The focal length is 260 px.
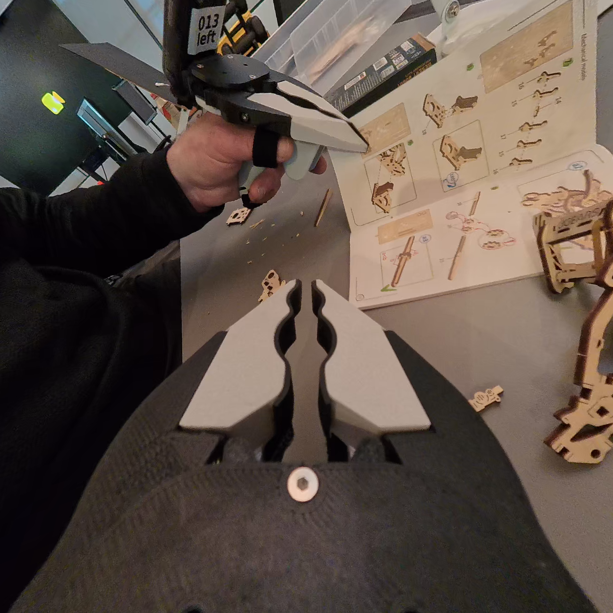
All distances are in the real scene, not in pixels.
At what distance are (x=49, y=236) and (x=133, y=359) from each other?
0.193m

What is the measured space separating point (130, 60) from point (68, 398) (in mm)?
1269

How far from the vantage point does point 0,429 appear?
18.2cm

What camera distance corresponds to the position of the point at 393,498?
0.048 metres

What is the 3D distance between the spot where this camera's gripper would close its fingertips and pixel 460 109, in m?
0.165

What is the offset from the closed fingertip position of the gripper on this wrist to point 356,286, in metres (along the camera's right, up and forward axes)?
(0.039, 0.001, 0.054)

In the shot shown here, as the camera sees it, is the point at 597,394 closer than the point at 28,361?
Yes

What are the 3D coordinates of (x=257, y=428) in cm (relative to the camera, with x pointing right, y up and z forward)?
(-1.3, -3.2, 6.8)

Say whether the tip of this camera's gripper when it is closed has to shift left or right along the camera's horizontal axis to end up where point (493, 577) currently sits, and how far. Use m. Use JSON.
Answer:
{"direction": "right", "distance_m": 0.028}

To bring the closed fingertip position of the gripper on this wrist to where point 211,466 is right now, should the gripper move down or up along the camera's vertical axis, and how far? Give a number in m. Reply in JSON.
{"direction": "down", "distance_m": 0.047}

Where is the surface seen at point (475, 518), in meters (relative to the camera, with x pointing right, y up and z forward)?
(0.030, -0.037, 0.045)

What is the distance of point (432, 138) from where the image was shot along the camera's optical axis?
0.635 feet

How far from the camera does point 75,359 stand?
9.18 inches

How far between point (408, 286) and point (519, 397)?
0.088m

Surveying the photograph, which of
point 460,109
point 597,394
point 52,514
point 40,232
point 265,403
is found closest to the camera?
point 265,403

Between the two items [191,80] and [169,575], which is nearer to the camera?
[169,575]

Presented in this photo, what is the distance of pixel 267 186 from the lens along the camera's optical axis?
26.5 centimetres

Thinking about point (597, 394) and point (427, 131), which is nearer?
point (597, 394)

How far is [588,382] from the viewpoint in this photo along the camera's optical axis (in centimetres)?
9.6

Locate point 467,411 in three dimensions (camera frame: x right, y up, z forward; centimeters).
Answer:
(4.2, -2.7, 6.8)

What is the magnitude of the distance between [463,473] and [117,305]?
1.105 ft

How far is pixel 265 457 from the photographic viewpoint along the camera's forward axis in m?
0.169

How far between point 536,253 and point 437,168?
0.097m

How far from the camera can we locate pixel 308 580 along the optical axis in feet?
0.127

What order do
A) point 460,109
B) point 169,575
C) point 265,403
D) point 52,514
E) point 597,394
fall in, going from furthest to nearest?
point 52,514 → point 460,109 → point 597,394 → point 265,403 → point 169,575

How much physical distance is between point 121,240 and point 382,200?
1.007 ft

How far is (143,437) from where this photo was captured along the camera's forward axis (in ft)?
0.199
